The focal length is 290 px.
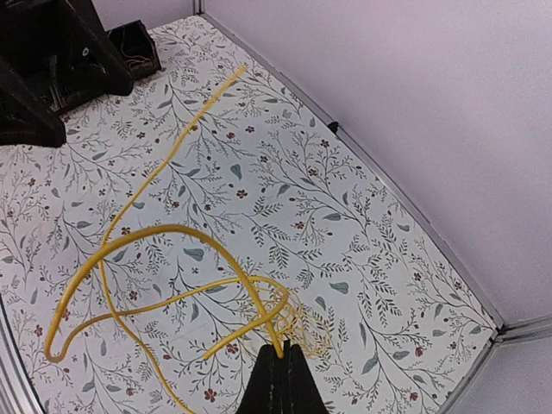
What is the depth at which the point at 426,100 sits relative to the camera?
397 millimetres

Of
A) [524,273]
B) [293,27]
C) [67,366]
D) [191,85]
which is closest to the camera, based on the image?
[67,366]

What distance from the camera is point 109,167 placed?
18.68 inches

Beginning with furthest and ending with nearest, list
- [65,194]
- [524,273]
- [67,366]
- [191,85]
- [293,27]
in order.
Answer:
[191,85] → [293,27] → [65,194] → [524,273] → [67,366]

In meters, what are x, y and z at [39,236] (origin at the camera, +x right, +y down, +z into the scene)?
(-0.416, 0.055, 0.396)

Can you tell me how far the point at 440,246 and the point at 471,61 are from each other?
0.329m

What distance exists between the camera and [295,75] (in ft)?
2.061

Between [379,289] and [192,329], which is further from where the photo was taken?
[379,289]

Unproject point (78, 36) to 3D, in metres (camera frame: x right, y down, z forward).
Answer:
(-0.117, -0.099, 0.126)

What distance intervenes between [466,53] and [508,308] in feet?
1.513

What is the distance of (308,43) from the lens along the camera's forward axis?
0.537 m

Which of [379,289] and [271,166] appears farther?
[271,166]

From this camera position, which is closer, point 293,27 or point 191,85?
point 293,27

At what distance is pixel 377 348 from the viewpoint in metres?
0.391

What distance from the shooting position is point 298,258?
1.459 ft

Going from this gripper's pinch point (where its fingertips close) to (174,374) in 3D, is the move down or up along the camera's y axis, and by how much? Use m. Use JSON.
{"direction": "down", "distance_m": 0.180}

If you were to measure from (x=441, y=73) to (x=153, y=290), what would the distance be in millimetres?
525

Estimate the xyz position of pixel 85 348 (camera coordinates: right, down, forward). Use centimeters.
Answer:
(-28.1, 21.1, 33.3)

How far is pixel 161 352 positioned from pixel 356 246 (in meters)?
0.340

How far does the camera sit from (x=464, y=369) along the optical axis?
380 mm

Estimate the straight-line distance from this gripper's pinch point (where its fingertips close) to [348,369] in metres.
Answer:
0.350

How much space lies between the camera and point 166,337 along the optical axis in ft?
1.195

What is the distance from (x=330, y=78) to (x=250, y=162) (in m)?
0.237

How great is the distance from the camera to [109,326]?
1.169ft

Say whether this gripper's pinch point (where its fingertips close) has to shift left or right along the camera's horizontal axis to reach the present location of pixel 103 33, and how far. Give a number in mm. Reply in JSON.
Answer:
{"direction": "left", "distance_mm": 101}

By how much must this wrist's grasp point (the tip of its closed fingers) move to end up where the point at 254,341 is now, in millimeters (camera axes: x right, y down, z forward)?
(-32, 138, 286)

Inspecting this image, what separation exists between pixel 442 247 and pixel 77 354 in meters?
0.641
